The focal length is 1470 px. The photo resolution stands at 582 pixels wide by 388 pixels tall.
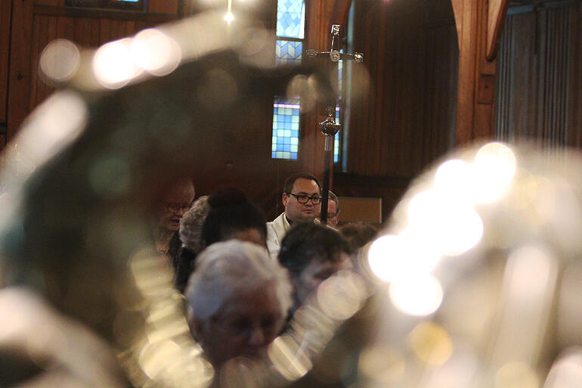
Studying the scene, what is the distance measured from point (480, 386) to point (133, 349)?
0.34 m

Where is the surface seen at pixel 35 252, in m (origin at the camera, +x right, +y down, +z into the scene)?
(-0.22, 0.05, 1.27)

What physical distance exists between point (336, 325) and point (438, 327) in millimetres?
182

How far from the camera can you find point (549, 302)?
152cm

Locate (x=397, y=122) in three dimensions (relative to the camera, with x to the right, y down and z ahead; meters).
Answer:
(1.69, -1.14, 23.35)

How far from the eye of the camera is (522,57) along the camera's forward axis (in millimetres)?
23005

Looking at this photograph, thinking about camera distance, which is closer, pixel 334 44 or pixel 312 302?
pixel 312 302

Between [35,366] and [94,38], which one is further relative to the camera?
[94,38]

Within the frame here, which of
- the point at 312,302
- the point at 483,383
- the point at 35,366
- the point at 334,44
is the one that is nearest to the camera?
the point at 35,366

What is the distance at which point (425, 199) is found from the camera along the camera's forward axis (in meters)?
1.75

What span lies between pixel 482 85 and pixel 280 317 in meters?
7.91

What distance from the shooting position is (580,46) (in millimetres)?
21652

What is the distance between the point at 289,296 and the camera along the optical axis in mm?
3311

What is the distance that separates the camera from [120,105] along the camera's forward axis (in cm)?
125

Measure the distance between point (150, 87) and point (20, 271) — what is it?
7.6 inches

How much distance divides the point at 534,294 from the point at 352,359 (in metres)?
0.20

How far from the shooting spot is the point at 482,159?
6.66ft

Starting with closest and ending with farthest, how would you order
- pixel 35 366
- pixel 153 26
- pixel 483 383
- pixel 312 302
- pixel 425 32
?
1. pixel 35 366
2. pixel 483 383
3. pixel 312 302
4. pixel 153 26
5. pixel 425 32

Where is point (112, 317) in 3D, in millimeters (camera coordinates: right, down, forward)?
(-166, 114, 1361)

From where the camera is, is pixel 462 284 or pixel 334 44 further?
pixel 334 44

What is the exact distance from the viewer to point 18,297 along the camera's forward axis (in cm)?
127

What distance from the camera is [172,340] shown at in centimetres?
151

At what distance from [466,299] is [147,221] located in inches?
13.5
